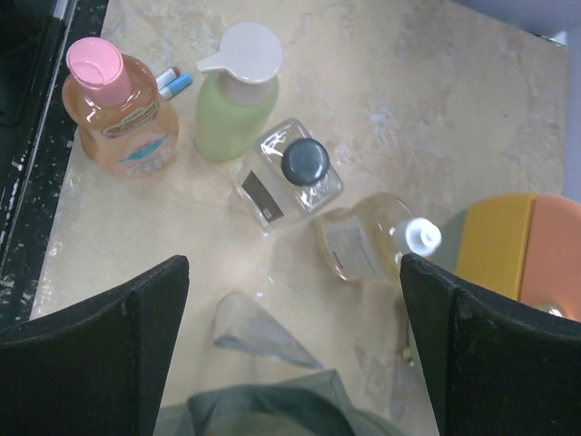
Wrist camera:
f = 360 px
The pale green white-pump bottle seen at column 239, row 93 lies ahead of the gripper tips, along the gripper axis, by 0.171 m.
The orange pink-capped bottle seen at column 128, row 123 lies ahead of the gripper tips, along the gripper axis, by 0.131 m.
The yellowish white-capped bottle seen at column 364, row 240 lies ahead of the gripper tips, along the gripper axis, by 0.111 m.
The lateral correction needed for the yellowish white-capped bottle seen at column 364, row 240 is to the right.
The arm's lateral step to align the jaws with the pale green white-pump bottle seen at column 239, row 93 is 0.043 m to the left.
